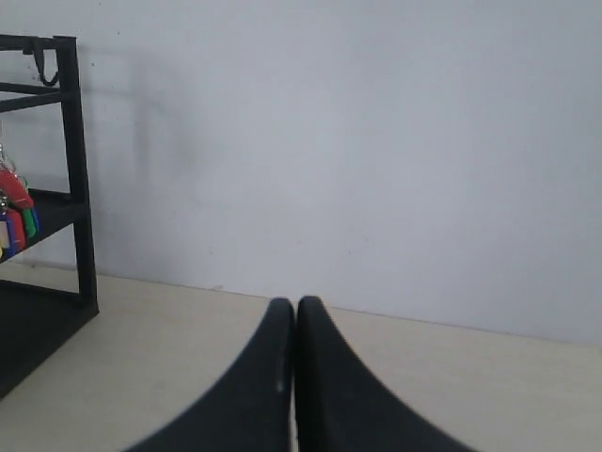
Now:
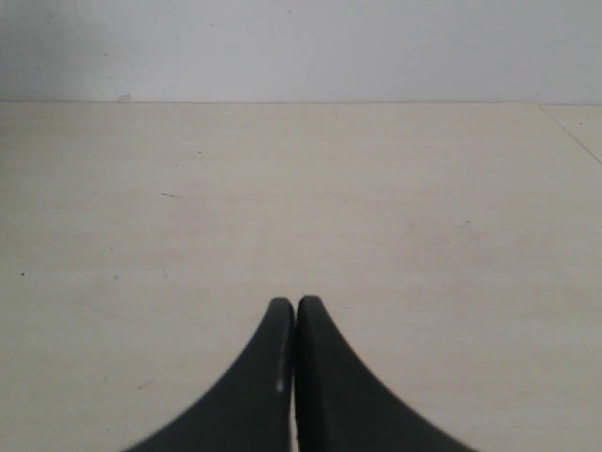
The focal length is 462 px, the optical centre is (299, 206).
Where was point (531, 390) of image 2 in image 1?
out of view
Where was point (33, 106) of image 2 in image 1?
[144, 286]
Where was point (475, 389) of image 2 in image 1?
out of view
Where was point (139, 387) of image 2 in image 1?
out of view
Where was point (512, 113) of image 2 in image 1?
[571, 351]
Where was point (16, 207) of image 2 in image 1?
[119, 396]
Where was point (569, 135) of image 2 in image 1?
out of view
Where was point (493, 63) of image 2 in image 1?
[552, 300]
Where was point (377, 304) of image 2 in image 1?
out of view
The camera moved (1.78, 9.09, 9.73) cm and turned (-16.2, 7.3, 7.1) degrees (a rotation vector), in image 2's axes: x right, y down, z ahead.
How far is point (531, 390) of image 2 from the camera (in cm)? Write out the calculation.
In image 1: out of view, so can't triangulate
Depth by eye ≈ 29.9 cm
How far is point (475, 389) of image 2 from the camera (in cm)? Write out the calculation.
In image 1: out of view, so can't triangulate
Depth by eye ≈ 29.8 cm
